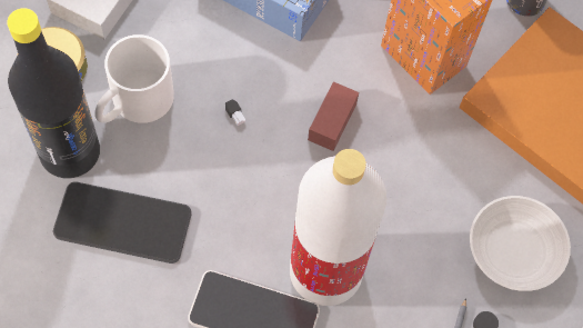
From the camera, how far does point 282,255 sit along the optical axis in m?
1.261

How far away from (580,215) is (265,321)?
41.2 centimetres

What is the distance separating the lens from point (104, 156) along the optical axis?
1305mm

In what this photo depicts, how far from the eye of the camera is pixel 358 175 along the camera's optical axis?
96.7 cm

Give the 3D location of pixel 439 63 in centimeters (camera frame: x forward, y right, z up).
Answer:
(128.7, 18.1, 12.2)

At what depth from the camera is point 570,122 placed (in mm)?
1315

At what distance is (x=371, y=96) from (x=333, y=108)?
7.0 cm

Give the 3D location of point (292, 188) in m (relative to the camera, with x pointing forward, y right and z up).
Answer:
(1.297, 0.001, -0.030)

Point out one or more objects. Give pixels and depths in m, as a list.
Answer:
- block (333, 116): 1.305 m
- phone (254, 314): 1.221 m
- box (434, 18): 1.229 m
- mug (137, 71): 1.351 m

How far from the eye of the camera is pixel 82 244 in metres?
1.251

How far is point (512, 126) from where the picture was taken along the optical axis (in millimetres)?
1310

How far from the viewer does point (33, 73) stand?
3.572 ft

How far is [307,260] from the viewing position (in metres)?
1.124
